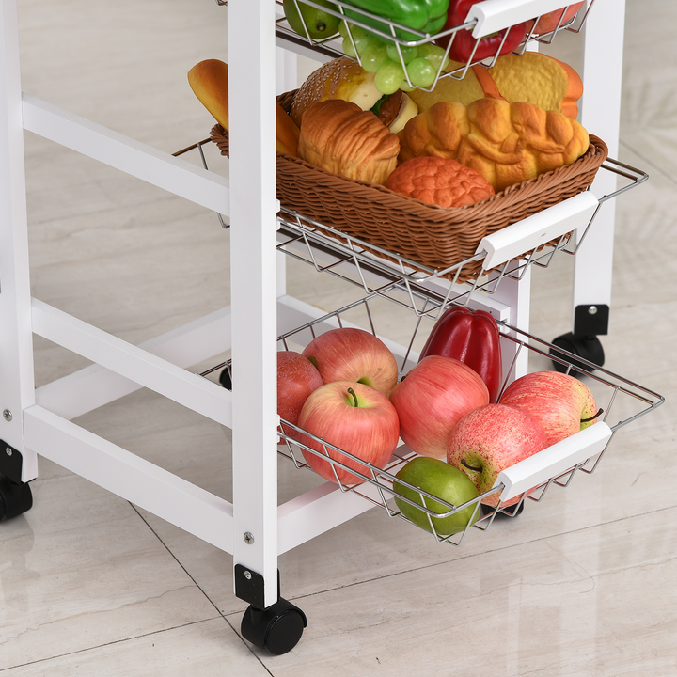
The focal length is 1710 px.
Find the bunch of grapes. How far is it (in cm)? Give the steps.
Pixel: (393, 60)
Edge pixels: (343, 42), (436, 74)
Apparent size = √((436 - 343)² + (74 - 42)²) = 98 px
Actual size ≈ 7.5 cm
Distance = focal length × actual size / apparent size = 1710 × 7.5 / 98 = 130.9 cm
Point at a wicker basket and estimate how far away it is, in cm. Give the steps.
Pixel: (419, 216)
Edge pixels: (222, 151), (586, 188)
Apparent size = √((586 - 222)² + (188 - 151)²) = 366 px
Actual size ≈ 29.4 cm
Distance = focal length × actual size / apparent size = 1710 × 29.4 / 366 = 137.4 cm
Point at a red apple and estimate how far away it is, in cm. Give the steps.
Pixel: (435, 402)
Edge pixels: (409, 446), (462, 362)
Apparent size = √((462 - 409)² + (446 - 362)²) = 99 px
Actual size ≈ 8.6 cm
Distance = focal length × actual size / apparent size = 1710 × 8.6 / 99 = 148.5 cm
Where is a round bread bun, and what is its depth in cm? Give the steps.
Pixel: (336, 86)
Edge pixels: (294, 97), (375, 77)
Apparent size = √((375 - 294)² + (97 - 77)²) = 83 px
Actual size ≈ 7.1 cm
Distance = focal length × actual size / apparent size = 1710 × 7.1 / 83 = 146.3 cm
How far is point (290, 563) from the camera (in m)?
1.65
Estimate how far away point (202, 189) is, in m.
1.40
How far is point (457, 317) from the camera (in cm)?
157.4
